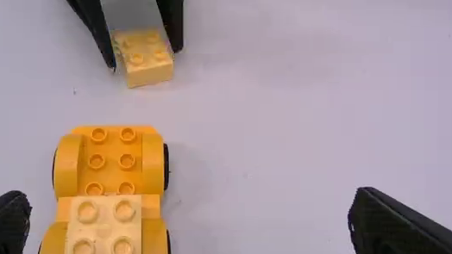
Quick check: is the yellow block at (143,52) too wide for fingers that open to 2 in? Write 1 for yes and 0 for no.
0
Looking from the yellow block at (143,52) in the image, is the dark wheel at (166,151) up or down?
down
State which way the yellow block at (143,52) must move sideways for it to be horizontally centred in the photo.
right
